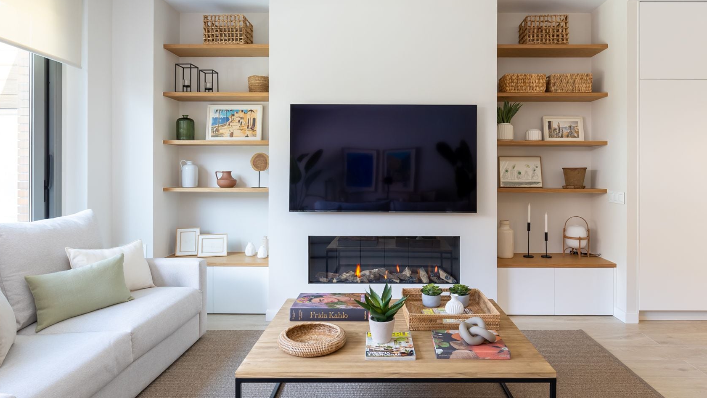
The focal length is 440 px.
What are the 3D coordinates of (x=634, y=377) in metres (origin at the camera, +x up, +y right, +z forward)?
(-0.97, 1.53, 2.46)

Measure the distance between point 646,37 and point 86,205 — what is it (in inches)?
173

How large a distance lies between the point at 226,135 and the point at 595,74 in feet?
10.7

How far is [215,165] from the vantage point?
394 centimetres

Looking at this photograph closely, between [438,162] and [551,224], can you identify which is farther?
[551,224]

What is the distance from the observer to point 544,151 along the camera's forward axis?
399 centimetres

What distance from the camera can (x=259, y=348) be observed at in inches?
72.2

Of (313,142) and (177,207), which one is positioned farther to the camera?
(177,207)

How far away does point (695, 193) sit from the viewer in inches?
134

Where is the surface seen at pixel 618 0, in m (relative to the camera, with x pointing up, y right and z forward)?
(1.55, 2.07, 3.50)

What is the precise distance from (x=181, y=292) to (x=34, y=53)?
1.85 metres

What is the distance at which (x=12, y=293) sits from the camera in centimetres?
200

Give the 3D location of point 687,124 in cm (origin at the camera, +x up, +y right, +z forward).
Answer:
(56, 252, 340)

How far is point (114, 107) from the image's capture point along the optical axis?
3.46m

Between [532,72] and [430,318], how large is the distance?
2.80 m

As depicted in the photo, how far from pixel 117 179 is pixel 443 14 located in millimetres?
2879

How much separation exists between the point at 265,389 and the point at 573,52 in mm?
3544

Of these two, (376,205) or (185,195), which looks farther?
(185,195)

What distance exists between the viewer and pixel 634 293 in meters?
3.44

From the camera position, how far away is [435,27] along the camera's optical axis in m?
3.35

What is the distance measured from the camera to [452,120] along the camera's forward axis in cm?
332
